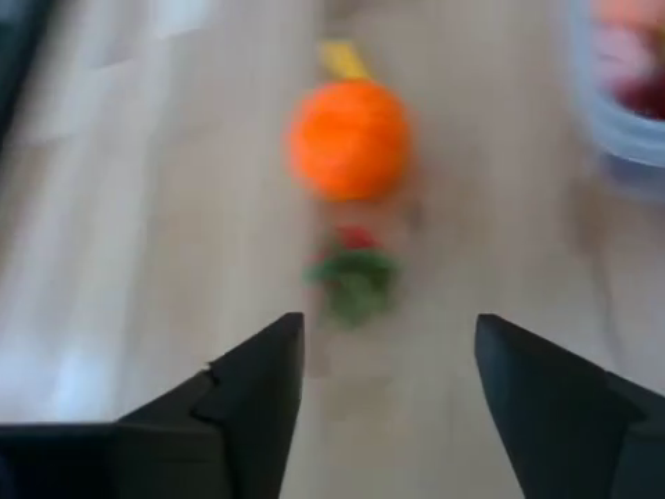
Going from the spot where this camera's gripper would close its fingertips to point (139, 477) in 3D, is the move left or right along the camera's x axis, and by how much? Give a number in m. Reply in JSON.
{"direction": "left", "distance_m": 0.031}

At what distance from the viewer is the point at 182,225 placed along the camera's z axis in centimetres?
24.3

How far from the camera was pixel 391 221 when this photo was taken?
204mm

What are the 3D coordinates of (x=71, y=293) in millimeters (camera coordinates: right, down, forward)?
(-143, 24, 250)

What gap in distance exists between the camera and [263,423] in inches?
2.91

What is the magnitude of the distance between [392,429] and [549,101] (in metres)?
0.159

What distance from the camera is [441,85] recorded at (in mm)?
223

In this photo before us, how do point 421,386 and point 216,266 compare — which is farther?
point 216,266

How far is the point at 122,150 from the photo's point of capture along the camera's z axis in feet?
0.925

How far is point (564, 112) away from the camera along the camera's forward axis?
0.642 feet

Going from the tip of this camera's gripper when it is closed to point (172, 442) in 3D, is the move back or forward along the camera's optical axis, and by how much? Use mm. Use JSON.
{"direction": "back", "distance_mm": 64}

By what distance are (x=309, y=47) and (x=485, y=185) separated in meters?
0.139

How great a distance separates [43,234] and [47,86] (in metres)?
0.130

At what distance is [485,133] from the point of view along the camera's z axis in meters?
0.205

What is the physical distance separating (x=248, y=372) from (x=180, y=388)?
11 mm

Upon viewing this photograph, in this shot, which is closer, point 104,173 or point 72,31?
point 104,173

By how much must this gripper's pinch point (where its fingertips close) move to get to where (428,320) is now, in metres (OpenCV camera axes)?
(0.025, 0.009, 0.072)

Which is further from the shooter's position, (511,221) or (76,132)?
(76,132)

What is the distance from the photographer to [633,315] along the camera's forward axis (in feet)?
0.515

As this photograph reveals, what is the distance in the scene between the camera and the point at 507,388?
0.284 ft

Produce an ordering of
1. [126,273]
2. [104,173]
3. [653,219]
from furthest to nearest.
1. [104,173]
2. [126,273]
3. [653,219]

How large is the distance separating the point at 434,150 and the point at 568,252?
0.249 ft

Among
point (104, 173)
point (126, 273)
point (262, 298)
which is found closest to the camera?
point (262, 298)

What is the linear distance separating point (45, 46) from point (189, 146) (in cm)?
18.3

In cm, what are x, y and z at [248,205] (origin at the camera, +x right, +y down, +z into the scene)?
(-4.3, -2.2, 23.3)

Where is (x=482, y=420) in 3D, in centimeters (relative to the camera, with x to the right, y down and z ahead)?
(5.5, 6.3, 16.1)

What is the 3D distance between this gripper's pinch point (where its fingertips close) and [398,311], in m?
0.079
